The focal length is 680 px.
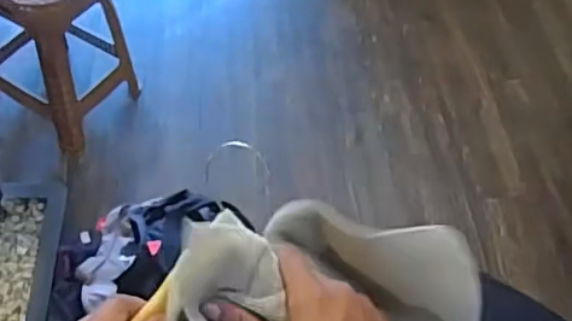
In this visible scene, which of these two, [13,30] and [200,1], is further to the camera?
[200,1]

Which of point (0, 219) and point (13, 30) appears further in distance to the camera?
point (13, 30)

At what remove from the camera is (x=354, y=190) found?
1.96m

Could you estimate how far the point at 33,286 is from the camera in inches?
61.59

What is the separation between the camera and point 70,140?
1.87 metres

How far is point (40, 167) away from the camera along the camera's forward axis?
6.005 feet

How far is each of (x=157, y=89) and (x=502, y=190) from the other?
1039mm

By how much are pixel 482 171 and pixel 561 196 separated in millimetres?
207

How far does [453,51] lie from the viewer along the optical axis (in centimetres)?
230.5

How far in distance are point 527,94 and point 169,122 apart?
1.09 meters

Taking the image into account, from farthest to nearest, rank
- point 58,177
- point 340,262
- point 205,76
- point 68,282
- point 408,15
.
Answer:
1. point 408,15
2. point 205,76
3. point 58,177
4. point 68,282
5. point 340,262

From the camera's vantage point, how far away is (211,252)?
0.45 meters

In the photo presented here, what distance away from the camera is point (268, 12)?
2.36m

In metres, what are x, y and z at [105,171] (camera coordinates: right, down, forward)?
(-0.504, 0.033, 1.872)

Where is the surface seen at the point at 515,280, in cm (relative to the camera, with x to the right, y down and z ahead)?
(55.9, 29.3, 181.0)

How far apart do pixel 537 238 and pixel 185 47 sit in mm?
1174

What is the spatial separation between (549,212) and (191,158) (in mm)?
968

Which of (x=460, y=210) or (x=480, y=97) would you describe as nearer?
(x=460, y=210)

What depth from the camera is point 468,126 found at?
6.925ft

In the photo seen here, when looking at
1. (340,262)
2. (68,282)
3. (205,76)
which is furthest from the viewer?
(205,76)

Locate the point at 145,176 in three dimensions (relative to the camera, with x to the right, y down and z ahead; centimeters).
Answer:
(-38.9, 4.6, 186.8)

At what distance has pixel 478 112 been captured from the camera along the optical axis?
2149mm

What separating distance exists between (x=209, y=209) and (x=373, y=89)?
86.5 cm
